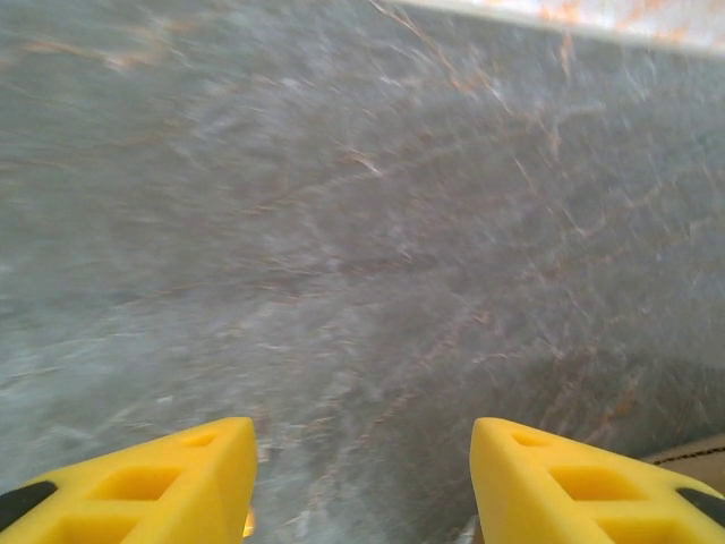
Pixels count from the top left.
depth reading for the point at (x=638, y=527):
58 mm.
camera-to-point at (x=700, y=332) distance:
301 mm.
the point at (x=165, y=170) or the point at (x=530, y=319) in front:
The point at (x=165, y=170).
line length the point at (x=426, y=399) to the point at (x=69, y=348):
145 mm.
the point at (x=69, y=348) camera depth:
152 mm.
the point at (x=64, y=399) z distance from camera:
148 mm.
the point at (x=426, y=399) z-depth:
204 mm.
